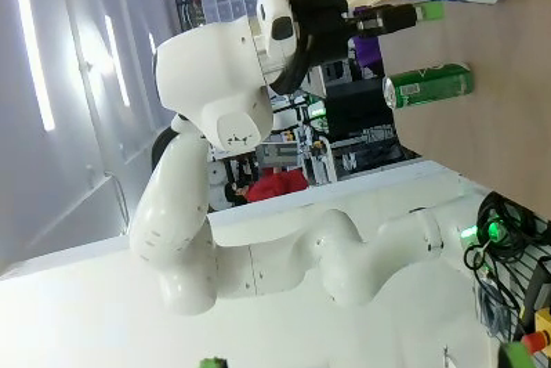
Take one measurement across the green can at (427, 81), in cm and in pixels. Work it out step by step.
Physical size ≈ 5.0 cm
Endpoints: (425, 69), (431, 102)
Size in pixels = √((431 − 425)² + (102 − 69)²) = 34 px
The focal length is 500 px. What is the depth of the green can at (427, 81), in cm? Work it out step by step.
Depth = focal length × physical size ÷ size in pixels = 500 × 5.0 ÷ 34 = 73.5 cm
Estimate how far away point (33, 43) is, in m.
2.814
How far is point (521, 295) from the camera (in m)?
0.951
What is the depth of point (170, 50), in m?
0.545
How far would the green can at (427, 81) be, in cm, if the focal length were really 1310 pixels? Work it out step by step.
Depth = focal length × physical size ÷ size in pixels = 1310 × 5.0 ÷ 34 = 192.6 cm
